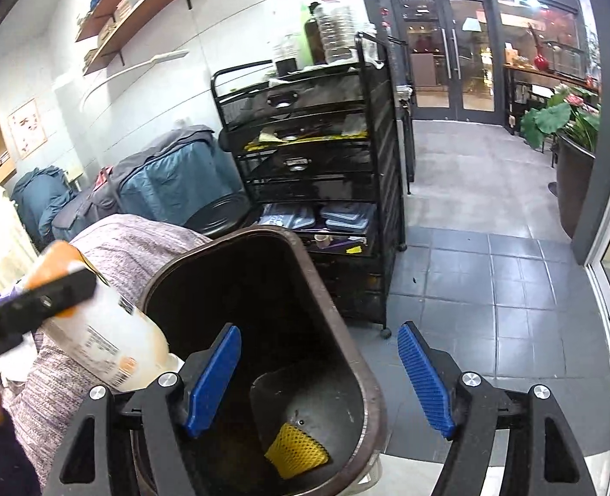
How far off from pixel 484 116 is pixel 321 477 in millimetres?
4203

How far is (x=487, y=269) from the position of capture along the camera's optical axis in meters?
0.953

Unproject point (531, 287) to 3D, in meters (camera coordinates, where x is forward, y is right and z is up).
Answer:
(0.798, 0.939, -0.152)

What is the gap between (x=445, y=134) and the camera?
8.539 feet

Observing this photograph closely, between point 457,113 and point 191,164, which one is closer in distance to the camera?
point 191,164

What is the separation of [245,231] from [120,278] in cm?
17.2

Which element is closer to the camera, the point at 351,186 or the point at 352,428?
the point at 352,428

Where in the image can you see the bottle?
(104, 326)

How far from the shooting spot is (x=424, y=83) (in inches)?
118.41

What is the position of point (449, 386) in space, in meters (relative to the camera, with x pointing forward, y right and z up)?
(0.065, 0.044, -0.042)

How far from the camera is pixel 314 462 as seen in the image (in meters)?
0.316

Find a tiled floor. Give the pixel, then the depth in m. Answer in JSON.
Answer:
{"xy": [492, 283], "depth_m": 0.891}

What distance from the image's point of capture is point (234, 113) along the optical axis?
53.7 centimetres

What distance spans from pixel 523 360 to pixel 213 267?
0.958 m

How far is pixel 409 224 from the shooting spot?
140.0 centimetres

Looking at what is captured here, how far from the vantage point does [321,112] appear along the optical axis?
468 mm

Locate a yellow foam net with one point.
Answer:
(296, 451)

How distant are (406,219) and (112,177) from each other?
1.461m

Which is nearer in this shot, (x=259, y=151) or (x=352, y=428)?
(x=352, y=428)

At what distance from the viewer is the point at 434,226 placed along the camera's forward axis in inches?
52.57
